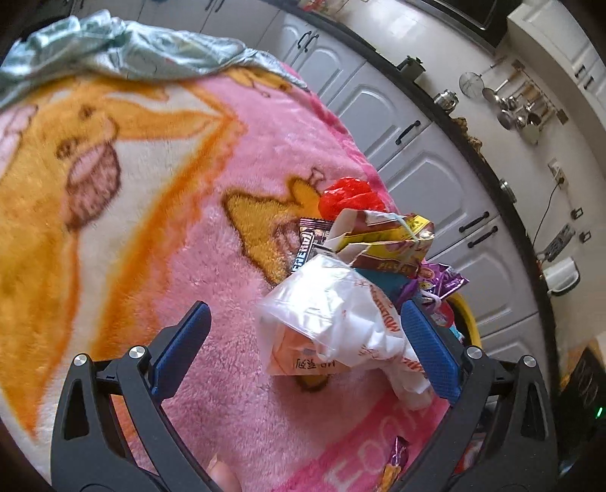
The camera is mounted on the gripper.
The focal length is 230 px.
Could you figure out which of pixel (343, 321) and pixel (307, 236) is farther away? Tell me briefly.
Pixel (307, 236) is farther.

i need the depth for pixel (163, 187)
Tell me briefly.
Estimated at 14.5 cm.

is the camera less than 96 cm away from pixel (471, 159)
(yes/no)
yes

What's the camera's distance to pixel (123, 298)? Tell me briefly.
9.8 cm or so.

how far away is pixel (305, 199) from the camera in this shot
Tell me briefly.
I'd say 22.7 cm.

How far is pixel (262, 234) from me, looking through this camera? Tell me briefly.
Around 17.7 cm.

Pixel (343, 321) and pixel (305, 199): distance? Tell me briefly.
Somewhere around 14.9 cm.

